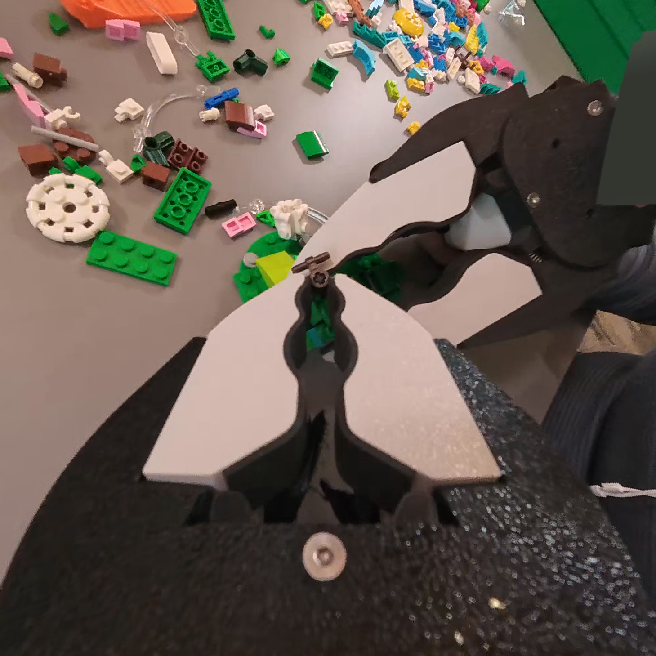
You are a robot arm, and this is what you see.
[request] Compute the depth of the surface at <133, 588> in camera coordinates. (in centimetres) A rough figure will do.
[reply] The surface at <133, 588> sits about 5 cm away.
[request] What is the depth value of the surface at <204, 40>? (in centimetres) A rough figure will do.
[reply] 20 cm.
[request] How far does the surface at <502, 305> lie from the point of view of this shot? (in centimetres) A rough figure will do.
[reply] Roughly 15 cm from the viewpoint.
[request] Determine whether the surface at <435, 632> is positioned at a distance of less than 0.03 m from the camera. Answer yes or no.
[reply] No.
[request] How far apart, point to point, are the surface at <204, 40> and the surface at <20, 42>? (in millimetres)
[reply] It comes to 94 mm.
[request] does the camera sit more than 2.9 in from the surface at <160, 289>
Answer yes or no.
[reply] Yes.
